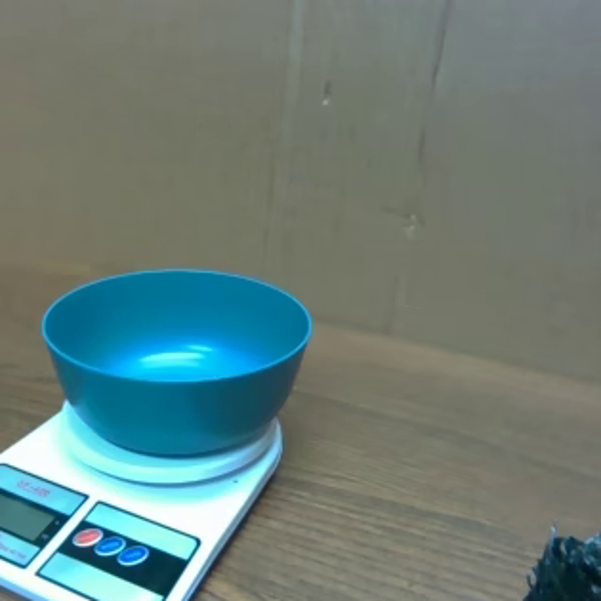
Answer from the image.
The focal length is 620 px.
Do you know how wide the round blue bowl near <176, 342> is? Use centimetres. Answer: Looks like 13.6 centimetres.
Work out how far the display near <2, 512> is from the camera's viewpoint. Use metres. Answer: Maybe 0.345 metres.
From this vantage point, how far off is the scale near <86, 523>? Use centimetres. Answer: About 33.8 centimetres from the camera.
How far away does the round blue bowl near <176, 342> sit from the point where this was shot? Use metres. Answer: 0.468 metres, roughly.
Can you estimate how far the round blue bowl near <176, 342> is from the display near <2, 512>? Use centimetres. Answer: My estimate is 17.7 centimetres.
